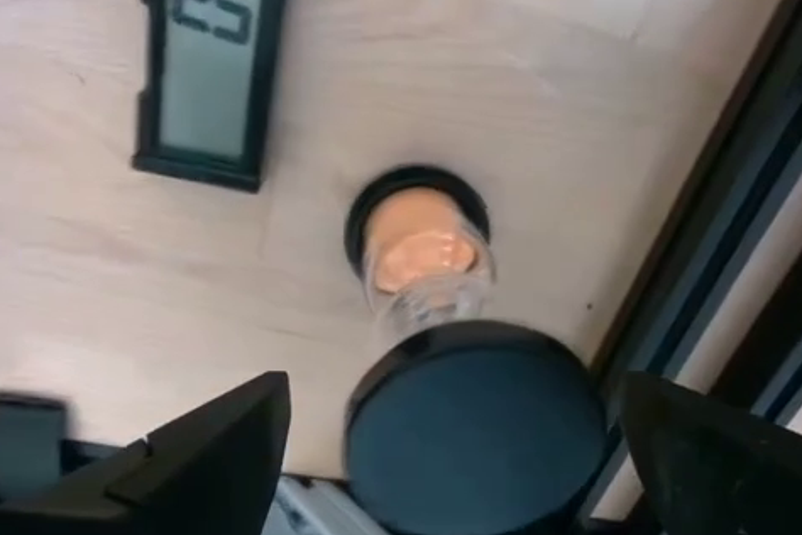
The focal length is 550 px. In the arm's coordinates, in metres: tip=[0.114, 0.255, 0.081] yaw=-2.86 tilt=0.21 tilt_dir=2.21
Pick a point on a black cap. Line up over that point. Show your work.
Black cap: pixel (474, 439)
Going straight down, the gripper lands at: (454, 391)
Error right in the image ~ 0.002 m
Error up in the image ~ -0.003 m
Image right, in the arm's axes = (cos(yaw), sin(yaw)) = (cos(-2.86), sin(-2.86)) = (-0.961, -0.278)
Image up, in the arm's axes = (-sin(yaw), cos(yaw)) = (0.278, -0.961)
Move = error right * image right + error up * image up = 0.002 * (-0.961, -0.278) + (-0.003) * (0.278, -0.961) = (-0.003, 0.002) m
New position = tip + move = (0.114, 0.255) + (-0.003, 0.002) = (0.111, 0.257) m
Length of the move = sqrt((-0.003)**2 + 0.002**2) = 0.004 m
Lined up before moving (within 0.02 m)? 0.004 < 0.02, so yes
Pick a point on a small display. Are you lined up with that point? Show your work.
Small display: pixel (215, 27)
Going straight down, the gripper lands at: (454, 391)
Error right in the image ~ -0.054 m
Error up in the image ~ 0.058 m
Image right, in the arm's axes = (cos(yaw), sin(yaw)) = (cos(-2.86), sin(-2.86)) = (-0.961, -0.278)
Image up, in the arm's axes = (-sin(yaw), cos(yaw)) = (0.278, -0.961)
Move = error right * image right + error up * image up = -0.054 * (-0.961, -0.278) + 0.058 * (0.278, -0.961) = (0.068, -0.041) m
New position = tip + move = (0.114, 0.255) + (0.068, -0.041) = (0.182, 0.214) m
Length of the move = sqrt(0.068**2 + (-0.041)**2) = 0.079 m
Lined up (within 0.02 m)? 0.079 >= 0.02, so no
